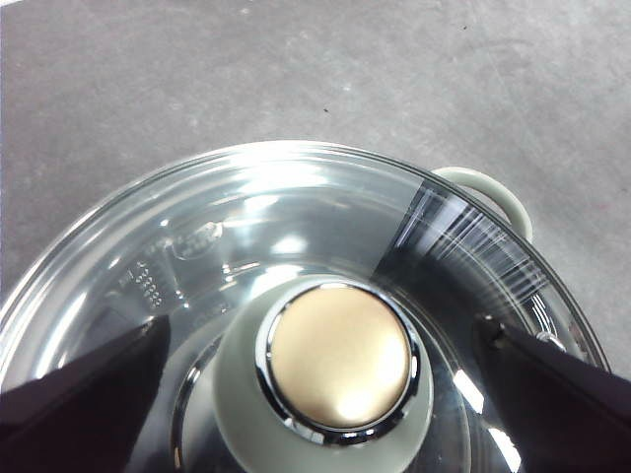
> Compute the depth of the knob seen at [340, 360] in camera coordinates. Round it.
13 centimetres
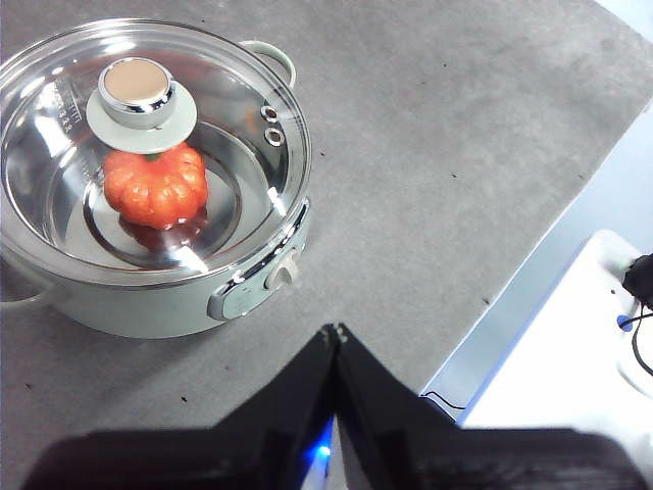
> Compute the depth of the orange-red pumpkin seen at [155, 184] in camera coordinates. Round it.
35 centimetres
